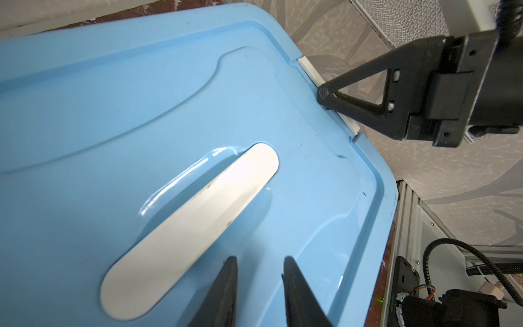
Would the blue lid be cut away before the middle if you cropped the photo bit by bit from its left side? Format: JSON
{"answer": "yes"}
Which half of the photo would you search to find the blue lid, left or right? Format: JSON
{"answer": "left"}
